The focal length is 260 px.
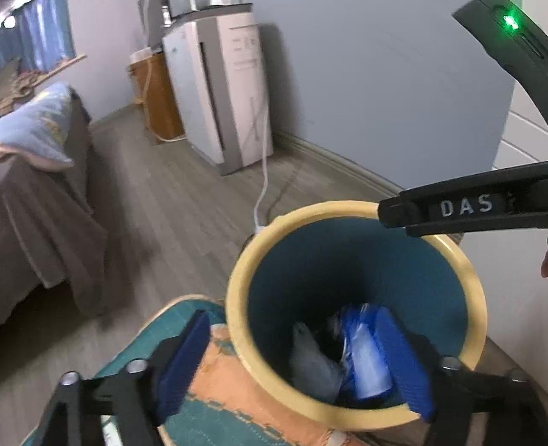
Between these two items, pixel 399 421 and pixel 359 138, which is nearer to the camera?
pixel 399 421

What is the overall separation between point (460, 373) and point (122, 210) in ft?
3.420

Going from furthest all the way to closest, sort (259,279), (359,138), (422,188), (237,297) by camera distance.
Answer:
(359,138)
(259,279)
(237,297)
(422,188)

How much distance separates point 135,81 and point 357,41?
123.8cm

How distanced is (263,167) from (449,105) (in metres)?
0.655

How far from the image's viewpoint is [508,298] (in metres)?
0.299

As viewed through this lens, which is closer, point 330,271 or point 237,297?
point 237,297

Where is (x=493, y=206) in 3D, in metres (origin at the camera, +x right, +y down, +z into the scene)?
(0.070, -0.007, 0.063)

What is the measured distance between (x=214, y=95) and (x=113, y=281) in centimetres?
62.6

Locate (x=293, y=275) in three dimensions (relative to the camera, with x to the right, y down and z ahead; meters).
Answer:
(0.025, 0.066, 0.324)

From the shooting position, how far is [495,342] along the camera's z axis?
34.3cm

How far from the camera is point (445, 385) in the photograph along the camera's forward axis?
0.054m

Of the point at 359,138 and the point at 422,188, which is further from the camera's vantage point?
the point at 359,138

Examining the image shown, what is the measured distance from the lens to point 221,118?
2.637 feet

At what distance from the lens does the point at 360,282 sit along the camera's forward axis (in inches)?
14.94

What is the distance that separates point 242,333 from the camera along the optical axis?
7.88 inches

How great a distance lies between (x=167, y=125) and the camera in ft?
4.252

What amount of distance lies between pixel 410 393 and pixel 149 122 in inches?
60.00

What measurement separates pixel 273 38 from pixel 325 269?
2.611 feet

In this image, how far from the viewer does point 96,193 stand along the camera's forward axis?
103.8 centimetres

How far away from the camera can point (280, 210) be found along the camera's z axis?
0.739 metres

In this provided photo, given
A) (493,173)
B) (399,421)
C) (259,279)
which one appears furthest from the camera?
(259,279)

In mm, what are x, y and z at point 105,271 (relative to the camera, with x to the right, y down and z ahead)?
(-506, 132, 650)
